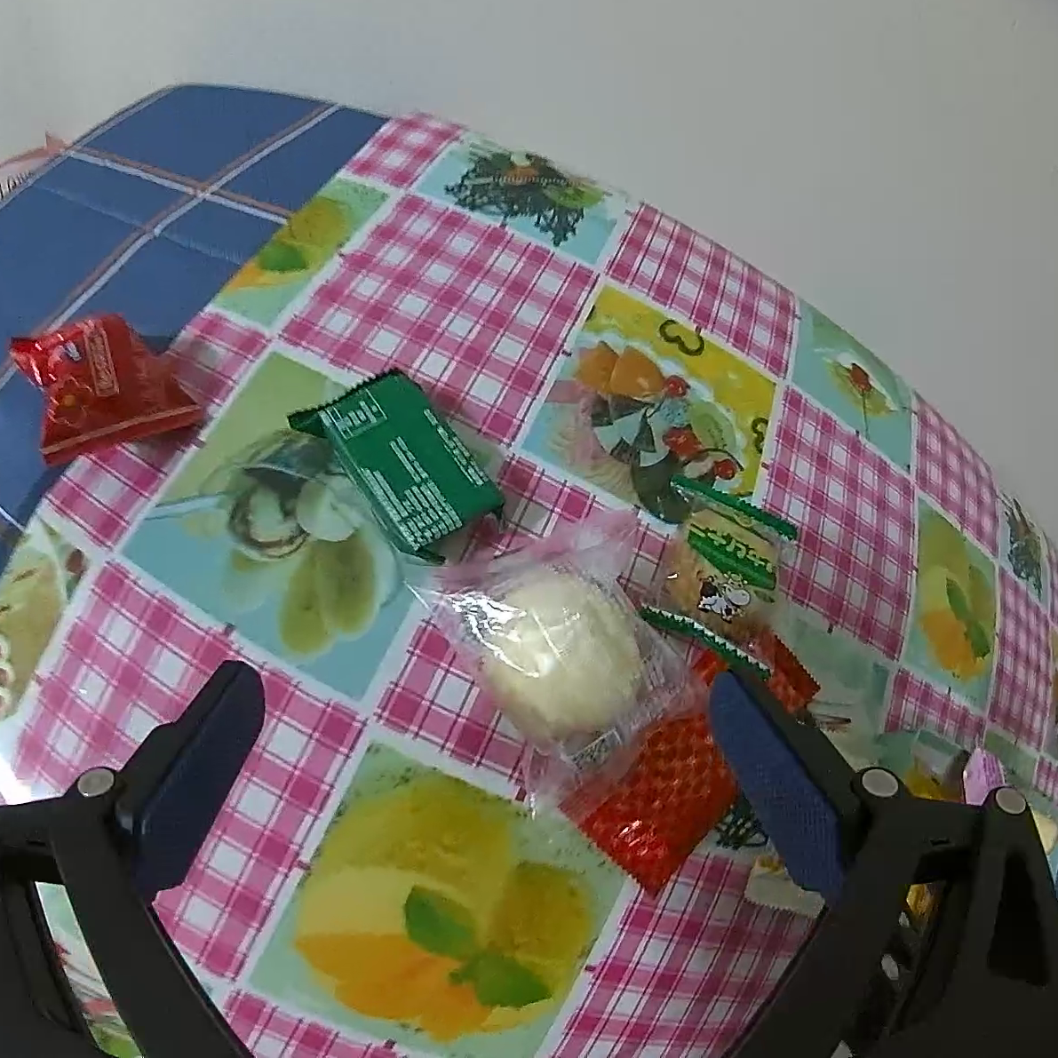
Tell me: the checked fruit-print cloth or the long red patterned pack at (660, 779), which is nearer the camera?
long red patterned pack
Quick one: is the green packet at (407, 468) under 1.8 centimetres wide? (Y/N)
N.
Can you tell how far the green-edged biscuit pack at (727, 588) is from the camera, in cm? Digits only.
20.0
